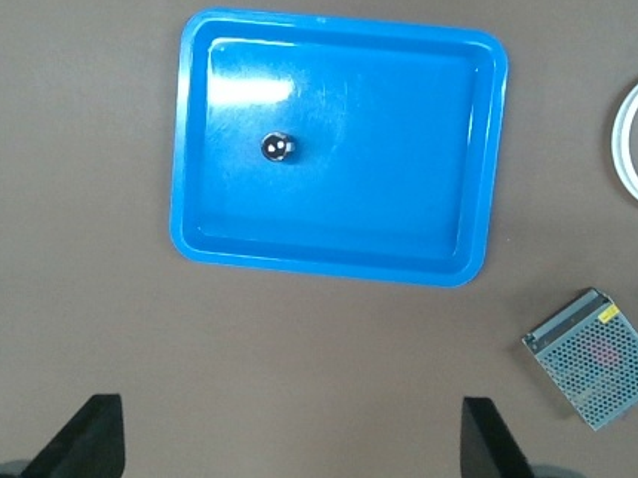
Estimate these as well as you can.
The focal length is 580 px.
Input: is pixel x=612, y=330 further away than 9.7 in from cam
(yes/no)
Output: Yes
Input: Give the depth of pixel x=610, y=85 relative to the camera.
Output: 23.3 in
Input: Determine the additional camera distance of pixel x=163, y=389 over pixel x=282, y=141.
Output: 4.1 in
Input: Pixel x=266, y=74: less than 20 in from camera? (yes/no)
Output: No
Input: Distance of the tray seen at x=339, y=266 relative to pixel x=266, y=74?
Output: 8.6 in
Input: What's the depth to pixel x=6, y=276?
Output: 26.0 in
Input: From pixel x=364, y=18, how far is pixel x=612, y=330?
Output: 16.4 in
